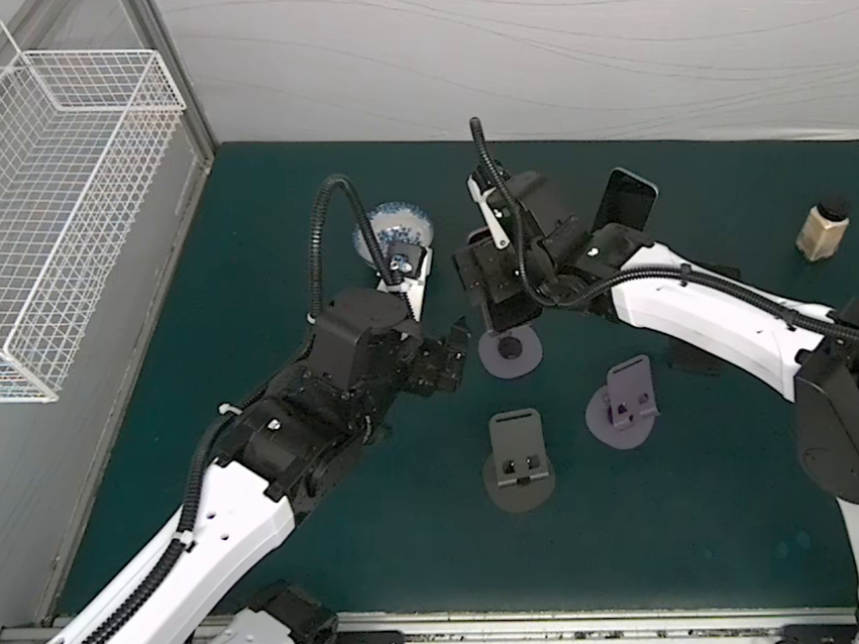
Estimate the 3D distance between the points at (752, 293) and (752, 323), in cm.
2.4
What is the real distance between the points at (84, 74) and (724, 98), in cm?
89.4
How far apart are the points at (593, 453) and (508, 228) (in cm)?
36.9
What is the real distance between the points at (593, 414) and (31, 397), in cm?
60.5
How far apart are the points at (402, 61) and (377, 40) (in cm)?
5.0
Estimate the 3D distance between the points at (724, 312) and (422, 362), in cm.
28.5
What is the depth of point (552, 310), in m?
0.666
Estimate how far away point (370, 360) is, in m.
0.574
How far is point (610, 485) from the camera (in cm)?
88.5
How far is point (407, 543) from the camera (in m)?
0.873
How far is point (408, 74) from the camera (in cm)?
115.0
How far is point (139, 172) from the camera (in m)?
0.741
